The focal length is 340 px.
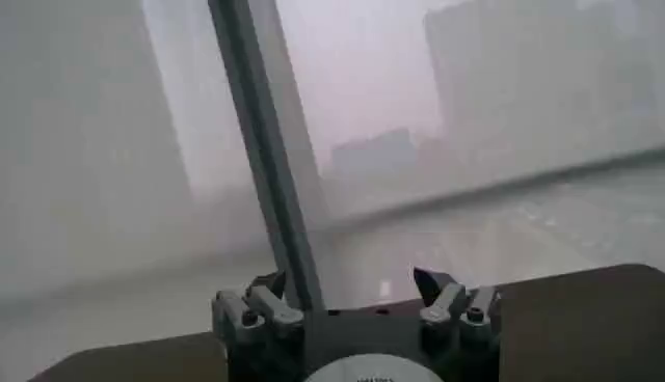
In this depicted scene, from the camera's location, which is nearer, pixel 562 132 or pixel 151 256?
pixel 562 132

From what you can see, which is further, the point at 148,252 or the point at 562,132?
the point at 148,252

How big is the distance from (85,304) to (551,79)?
1.34 m

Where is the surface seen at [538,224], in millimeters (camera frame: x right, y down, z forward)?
(460, 65, 759)

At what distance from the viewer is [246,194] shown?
87.3cm

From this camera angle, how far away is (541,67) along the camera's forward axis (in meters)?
0.72

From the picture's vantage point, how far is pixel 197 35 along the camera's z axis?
2.758 ft

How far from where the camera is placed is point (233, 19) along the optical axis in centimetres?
82.0

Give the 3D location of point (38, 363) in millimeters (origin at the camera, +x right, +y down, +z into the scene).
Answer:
(-884, 501, 1002)

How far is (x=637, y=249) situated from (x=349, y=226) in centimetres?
63.3

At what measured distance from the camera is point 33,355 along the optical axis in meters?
1.01

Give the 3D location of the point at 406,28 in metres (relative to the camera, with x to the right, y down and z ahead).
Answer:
(0.162, -0.377, 0.760)

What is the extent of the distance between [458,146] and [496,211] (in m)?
0.17

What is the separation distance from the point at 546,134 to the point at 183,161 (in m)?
0.87

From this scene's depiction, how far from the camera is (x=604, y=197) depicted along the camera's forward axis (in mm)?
730

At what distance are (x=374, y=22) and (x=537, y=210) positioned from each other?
56.3 cm

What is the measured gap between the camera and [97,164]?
920 millimetres

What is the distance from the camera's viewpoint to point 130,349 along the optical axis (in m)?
0.73

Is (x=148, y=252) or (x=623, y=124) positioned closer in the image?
(x=623, y=124)

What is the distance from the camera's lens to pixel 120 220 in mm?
927

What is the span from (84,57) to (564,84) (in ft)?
3.88
